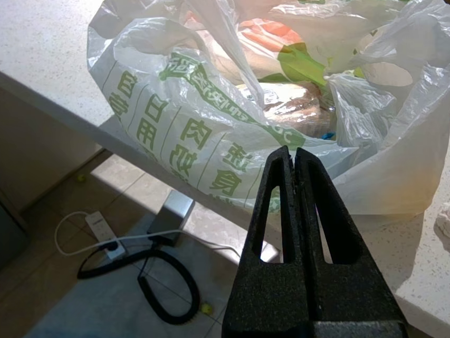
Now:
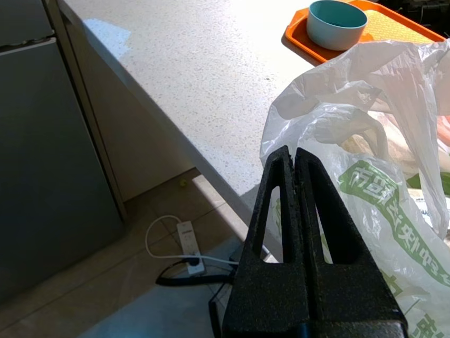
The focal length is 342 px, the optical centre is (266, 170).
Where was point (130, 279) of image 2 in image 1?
[48, 284]
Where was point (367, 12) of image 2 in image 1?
out of view
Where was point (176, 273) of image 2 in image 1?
[97, 263]
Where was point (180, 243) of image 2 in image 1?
[93, 234]
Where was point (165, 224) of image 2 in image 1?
[73, 221]
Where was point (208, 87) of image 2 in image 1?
[50, 47]
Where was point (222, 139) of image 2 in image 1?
[73, 86]
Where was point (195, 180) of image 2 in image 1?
[94, 172]
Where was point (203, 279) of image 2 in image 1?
[127, 260]
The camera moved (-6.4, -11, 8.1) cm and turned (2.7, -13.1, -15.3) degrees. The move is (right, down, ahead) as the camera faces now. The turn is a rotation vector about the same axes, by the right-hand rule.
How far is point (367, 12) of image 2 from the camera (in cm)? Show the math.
Match in image 1: out of view, so can't triangulate
Estimated depth ≈ 74.6 cm
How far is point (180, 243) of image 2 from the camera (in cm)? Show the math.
Match in image 1: (93, 234)
Lens distortion: small
Corrected for the turn = (93, 234) rotated by (-2.7, 13.1, 15.3) degrees = (169, 210)
Disparity in y = 210 - 243 = -33 px
Pixels from centre = 210 - 170 = 40 px
Depth = (focal length * move down - pixels from centre * move ahead) / disparity = (342 * (-11) - 40 * 8.1) / (-33) = (-3762 - 324) / (-33) = -4086 / (-33) = 123.8 cm
